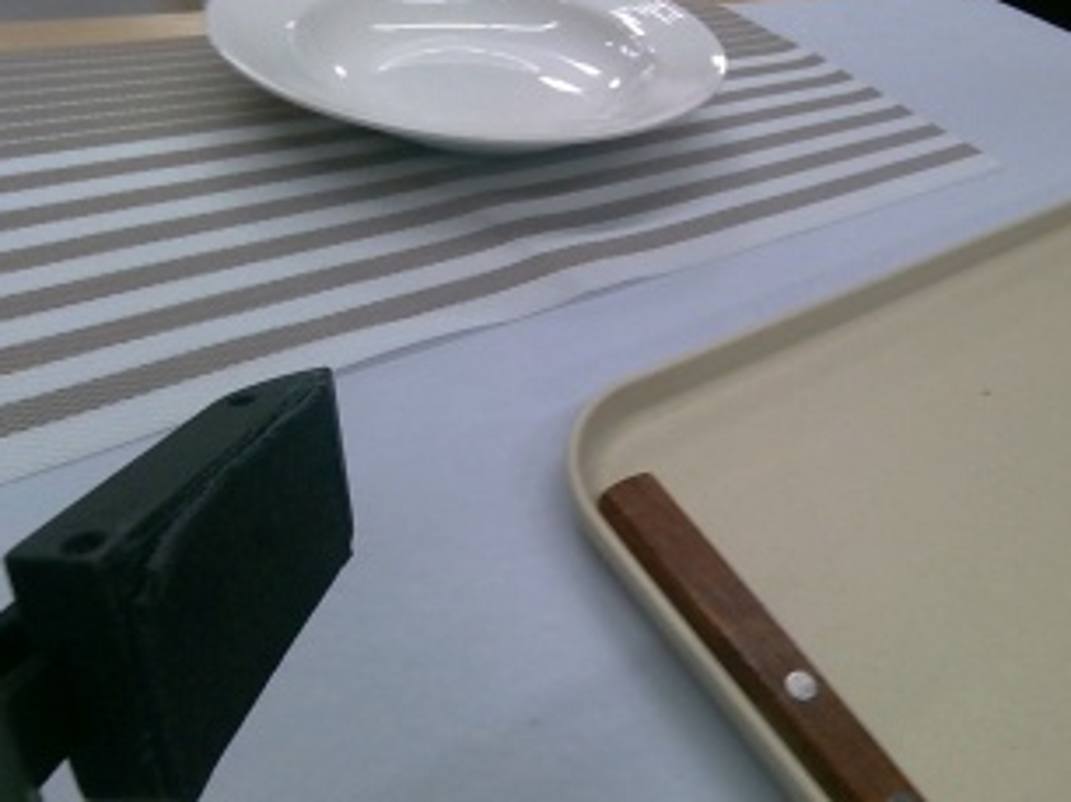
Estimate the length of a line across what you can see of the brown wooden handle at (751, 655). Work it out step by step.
Actual span ≈ 1.5 cm
Opposite edges: (729, 675), (782, 630)
Apparent span = √((782 − 729)² + (675 − 630)²) = 70 px
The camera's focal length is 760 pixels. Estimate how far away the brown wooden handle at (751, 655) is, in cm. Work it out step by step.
Depth = focal length × actual span ÷ apparent span = 760 × 1.5 ÷ 70 = 16.3 cm
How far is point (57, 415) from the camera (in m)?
0.188
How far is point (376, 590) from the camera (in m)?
0.168
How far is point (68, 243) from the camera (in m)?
0.232
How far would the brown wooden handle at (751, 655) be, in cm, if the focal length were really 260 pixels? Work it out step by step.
Depth = focal length × actual span ÷ apparent span = 260 × 1.5 ÷ 70 = 5.6 cm
